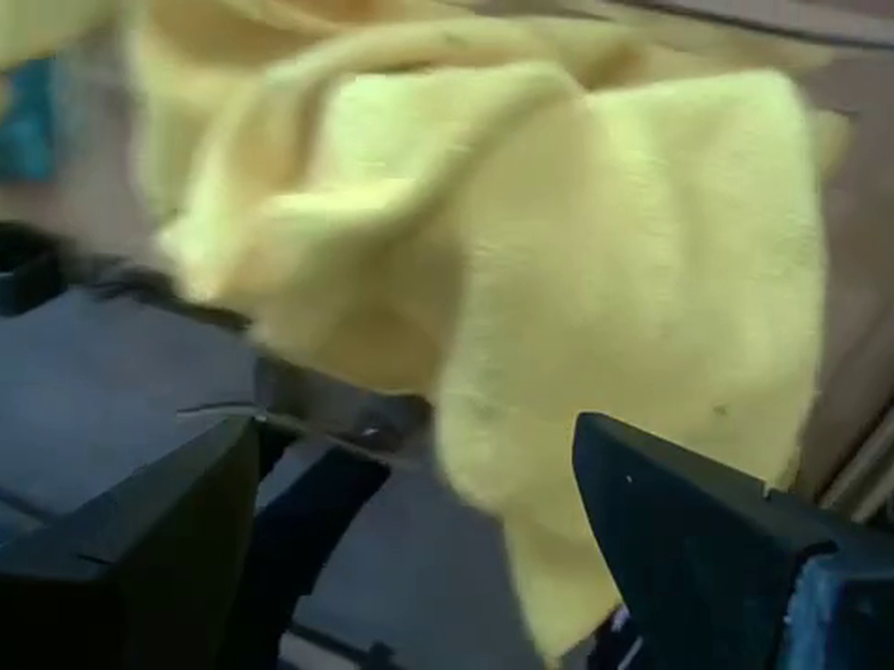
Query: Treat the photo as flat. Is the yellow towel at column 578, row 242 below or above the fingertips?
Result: above
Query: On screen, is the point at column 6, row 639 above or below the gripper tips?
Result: below
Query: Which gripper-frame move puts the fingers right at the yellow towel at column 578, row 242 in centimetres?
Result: right: 4.4, up: 2.4 and forward: 5.8
